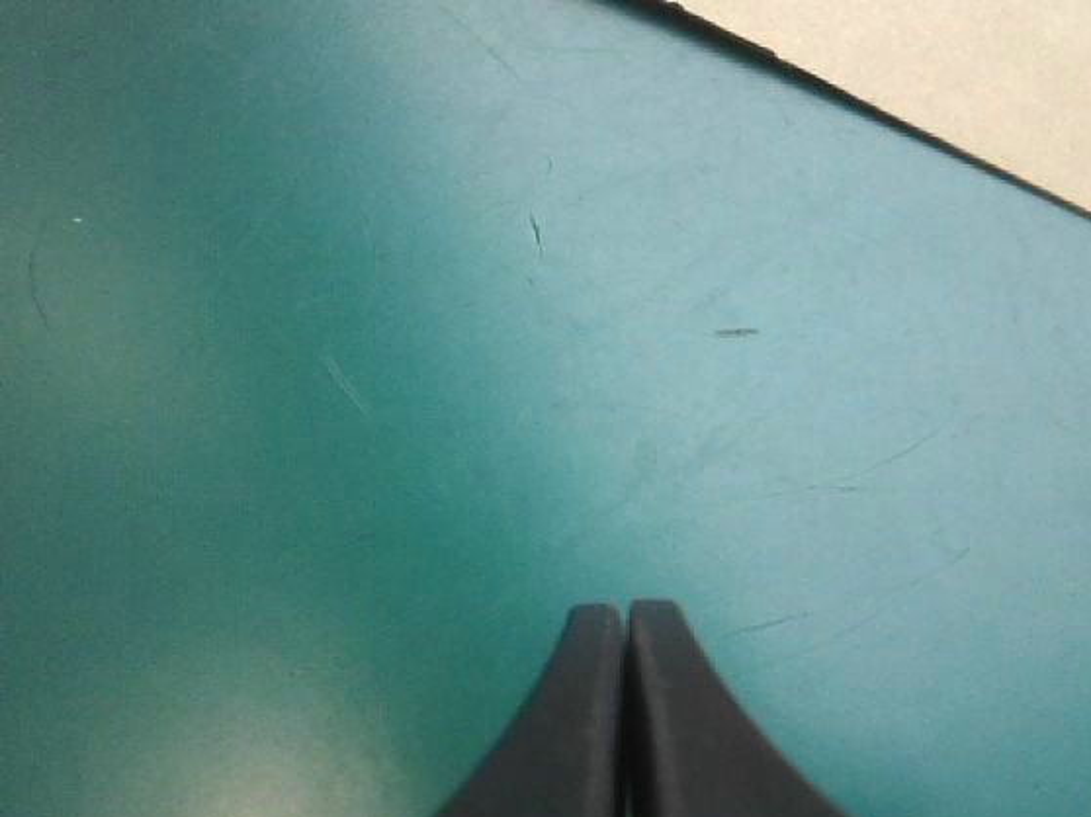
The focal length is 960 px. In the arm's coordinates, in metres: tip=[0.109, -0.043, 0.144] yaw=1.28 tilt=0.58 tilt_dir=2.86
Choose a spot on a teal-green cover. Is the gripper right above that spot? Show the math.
Teal-green cover: pixel (393, 391)
Going straight down, the gripper lands at: (630, 659)
Gap right in the image ≈ -0.051 m
Gap up in the image ≈ 0.060 m
Image right, in the arm's axes = (cos(yaw), sin(yaw)) = (cos(1.28), sin(1.28)) = (0.287, 0.958)
Image up, in the arm's axes = (-sin(yaw), cos(yaw)) = (-0.958, 0.287)
Move = gap right · image right + gap up · image up = -0.051 · (0.287, 0.958) + 0.060 · (-0.958, 0.287) = (-0.072, -0.032) m
Target = tip + move = (0.109, -0.043) + (-0.072, -0.032) = (0.037, -0.075) m
Length of the move = √((-0.072)² + (-0.032)²) = 0.079 m
Lined up (within 0.02 m)? 0.079 ≥ 0.02, so no
